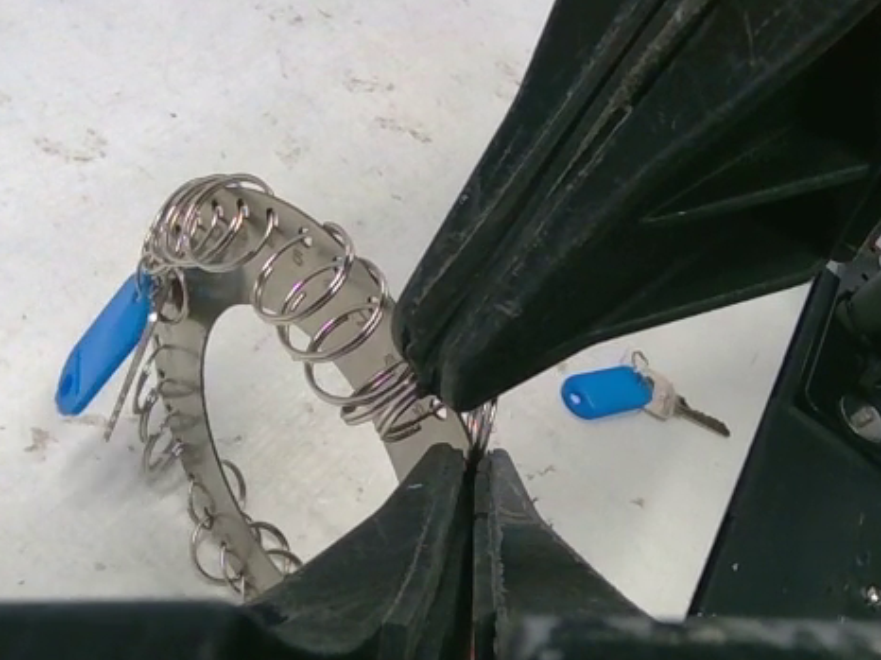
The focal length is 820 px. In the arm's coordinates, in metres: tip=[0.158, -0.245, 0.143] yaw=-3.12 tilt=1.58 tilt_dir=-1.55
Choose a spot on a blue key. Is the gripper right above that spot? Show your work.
Blue key: at (607, 392)
Going straight down, the gripper lands at: (472, 462)
Gap right in the image ≈ 0.119 m
Gap up in the image ≈ 0.145 m
Image right, in the arm's axes = (cos(yaw), sin(yaw)) = (cos(-3.12), sin(-3.12)) = (-1.000, -0.022)
Image up, in the arm's axes = (-sin(yaw), cos(yaw)) = (0.022, -1.000)
Move = gap right · image right + gap up · image up = 0.119 · (-1.000, -0.022) + 0.145 · (0.022, -1.000) = (-0.116, -0.148) m
Goal = tip + move = (0.158, -0.245) + (-0.116, -0.148) = (0.042, -0.393) m
Distance to move = √((-0.116)² + (-0.148)²) = 0.188 m
Lined up (within 0.02 m)? 0.188 ≥ 0.02, so no
